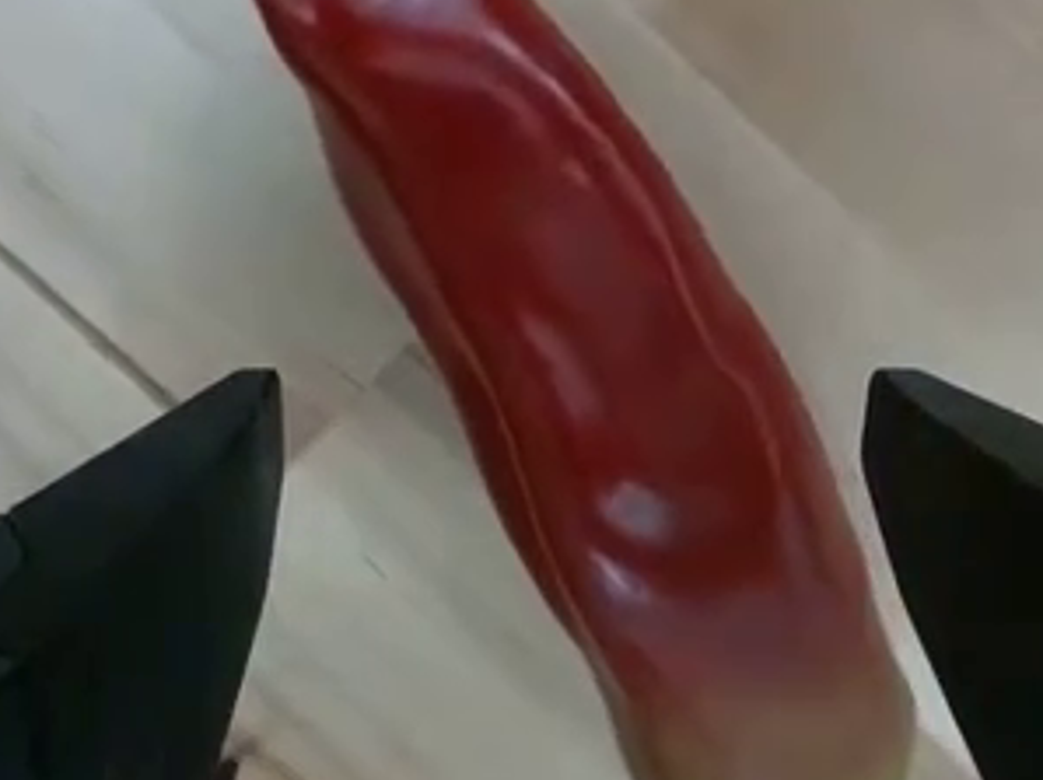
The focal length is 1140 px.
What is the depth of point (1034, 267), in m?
0.146
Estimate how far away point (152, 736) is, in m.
0.075
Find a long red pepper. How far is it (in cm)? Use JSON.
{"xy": [586, 403], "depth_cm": 12.2}
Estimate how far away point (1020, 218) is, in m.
0.145
